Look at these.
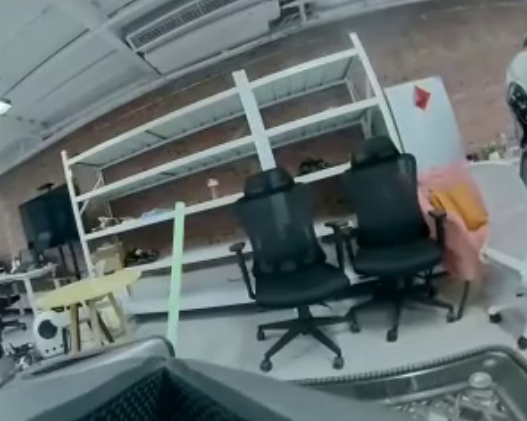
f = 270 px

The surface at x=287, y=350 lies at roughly 4.7 ft from the camera.
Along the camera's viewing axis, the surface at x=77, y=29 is 5.2 ft out.
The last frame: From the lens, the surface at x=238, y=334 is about 5.5 ft away.
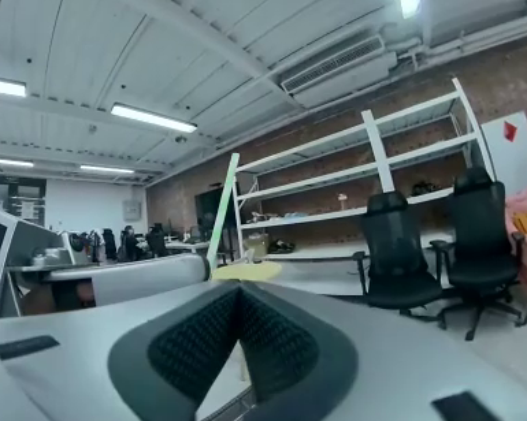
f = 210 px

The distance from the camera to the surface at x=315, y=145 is 6.9 ft.
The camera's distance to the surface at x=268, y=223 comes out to 8.0 ft.
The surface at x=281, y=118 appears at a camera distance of 9.2 ft.
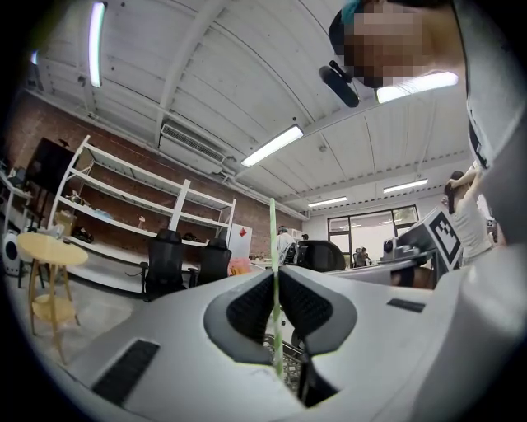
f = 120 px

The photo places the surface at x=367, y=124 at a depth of 4.2 ft.
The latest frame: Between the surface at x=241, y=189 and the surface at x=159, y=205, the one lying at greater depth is the surface at x=241, y=189.
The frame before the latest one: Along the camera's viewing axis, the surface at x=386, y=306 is 3.7 ft out.
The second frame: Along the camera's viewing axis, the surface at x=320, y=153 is 8.1 ft out.
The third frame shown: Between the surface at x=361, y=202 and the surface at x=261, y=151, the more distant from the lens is the surface at x=361, y=202.
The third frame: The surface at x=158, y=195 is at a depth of 5.7 ft.
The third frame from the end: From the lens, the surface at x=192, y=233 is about 8.1 ft away.
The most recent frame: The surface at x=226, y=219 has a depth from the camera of 7.5 ft.
